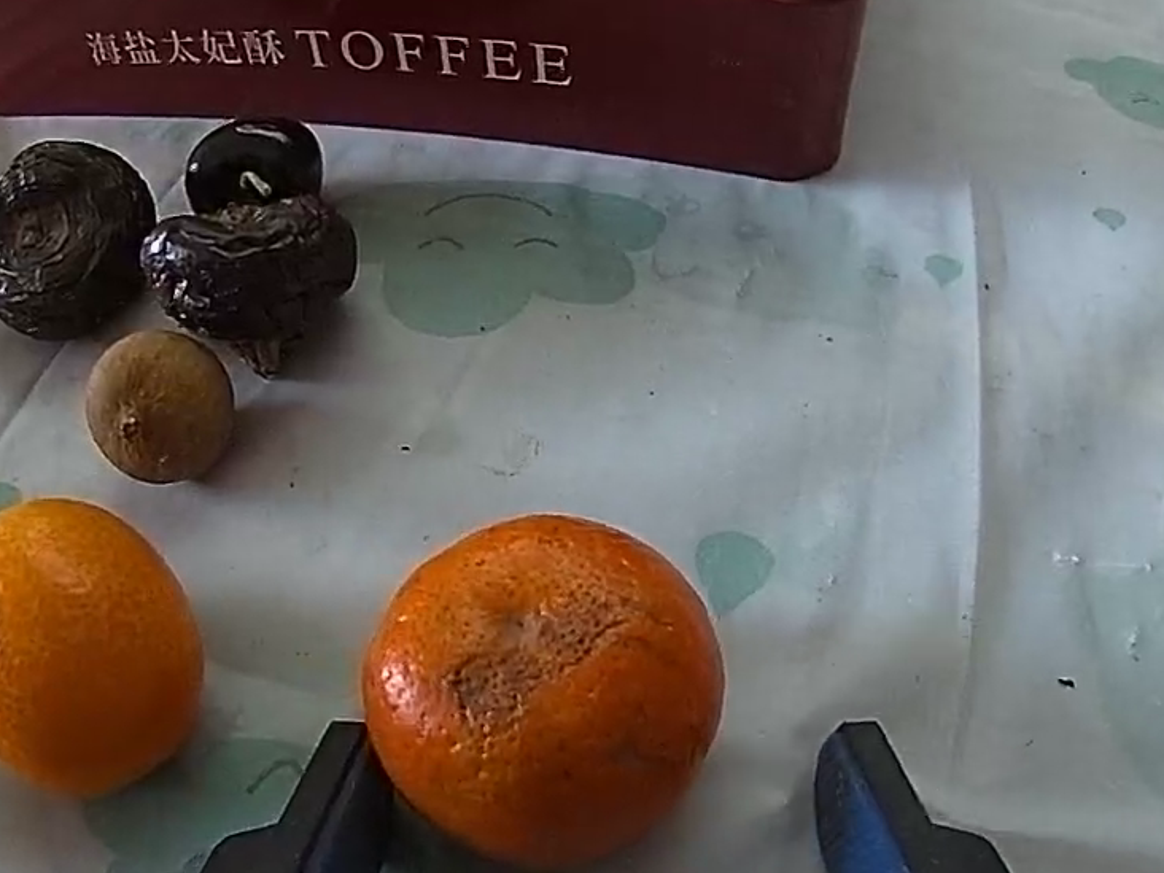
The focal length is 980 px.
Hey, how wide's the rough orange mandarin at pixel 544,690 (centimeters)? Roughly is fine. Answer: Something like 4cm.
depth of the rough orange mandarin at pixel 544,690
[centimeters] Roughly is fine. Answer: Looks like 10cm.
